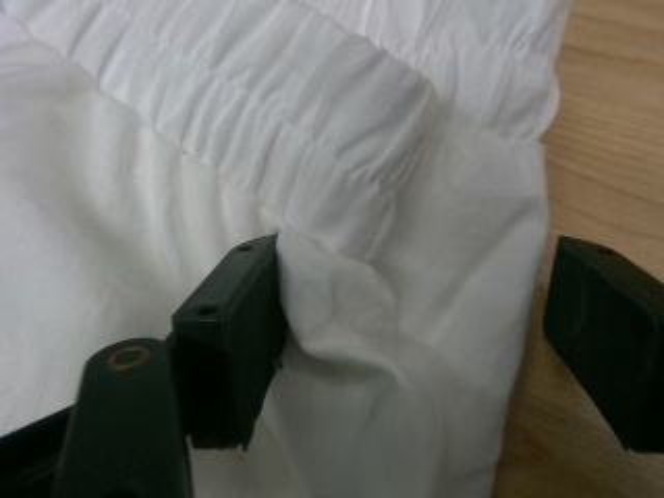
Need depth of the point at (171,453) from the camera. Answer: 5.0 centimetres
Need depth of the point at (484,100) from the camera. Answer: 10.9 centimetres
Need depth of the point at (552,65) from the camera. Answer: 11.3 centimetres
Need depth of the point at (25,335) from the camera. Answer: 10.6 centimetres
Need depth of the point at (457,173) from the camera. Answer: 10.0 centimetres
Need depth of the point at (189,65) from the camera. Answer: 12.8 centimetres
